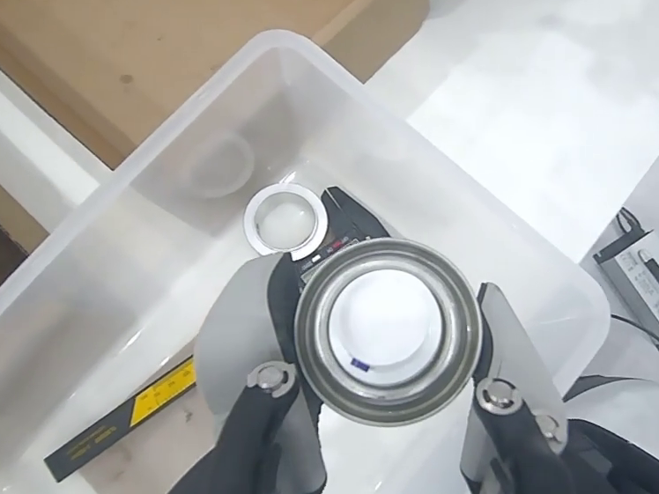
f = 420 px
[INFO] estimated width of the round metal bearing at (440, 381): 2 in
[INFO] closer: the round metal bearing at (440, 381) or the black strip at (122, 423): The round metal bearing
